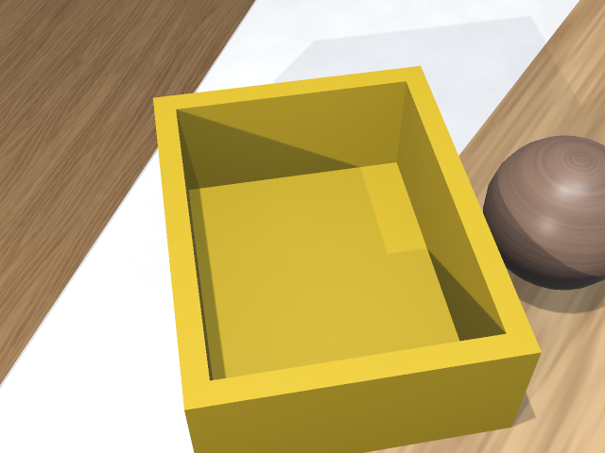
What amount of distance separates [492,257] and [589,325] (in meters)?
0.064

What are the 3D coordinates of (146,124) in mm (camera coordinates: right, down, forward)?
(-296, -194, 1602)

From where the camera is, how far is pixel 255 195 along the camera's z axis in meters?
0.339

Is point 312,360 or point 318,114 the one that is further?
point 318,114

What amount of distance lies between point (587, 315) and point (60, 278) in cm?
117.3

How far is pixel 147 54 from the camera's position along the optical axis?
5.699 ft

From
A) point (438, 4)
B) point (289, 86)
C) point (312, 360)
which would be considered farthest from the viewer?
point (438, 4)

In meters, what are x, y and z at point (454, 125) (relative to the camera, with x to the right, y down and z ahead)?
(0.067, -0.044, 0.371)

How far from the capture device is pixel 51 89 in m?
1.668

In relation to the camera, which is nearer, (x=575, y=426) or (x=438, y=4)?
(x=575, y=426)

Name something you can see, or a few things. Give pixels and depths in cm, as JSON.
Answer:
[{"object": "tray", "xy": [334, 270], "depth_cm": 31.5}]

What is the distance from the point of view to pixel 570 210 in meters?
0.274

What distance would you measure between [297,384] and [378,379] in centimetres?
2.3

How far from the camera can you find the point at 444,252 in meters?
0.298

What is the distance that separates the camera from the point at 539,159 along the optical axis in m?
0.284

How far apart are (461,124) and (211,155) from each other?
0.377 feet

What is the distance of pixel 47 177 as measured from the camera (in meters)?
1.513

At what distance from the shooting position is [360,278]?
1.026 ft
